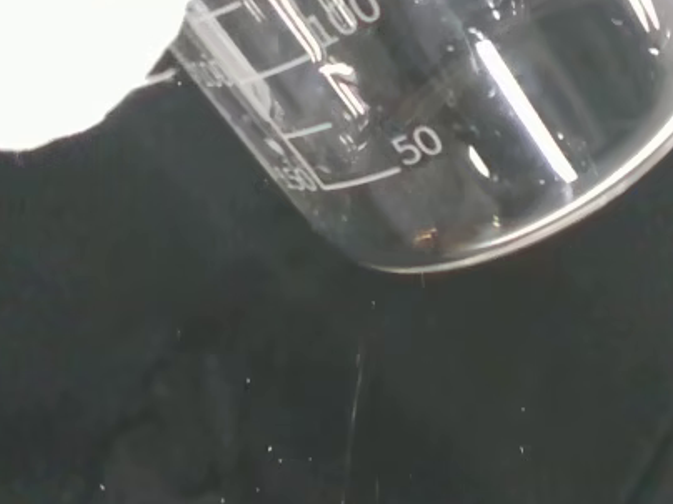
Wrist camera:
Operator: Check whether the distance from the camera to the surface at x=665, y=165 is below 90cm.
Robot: yes
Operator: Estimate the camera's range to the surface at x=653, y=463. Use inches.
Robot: 17.5in
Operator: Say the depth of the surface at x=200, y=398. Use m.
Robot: 0.310m
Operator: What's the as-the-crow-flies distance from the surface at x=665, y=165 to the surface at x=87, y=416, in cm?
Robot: 26.0cm
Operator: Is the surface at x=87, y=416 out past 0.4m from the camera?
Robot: no
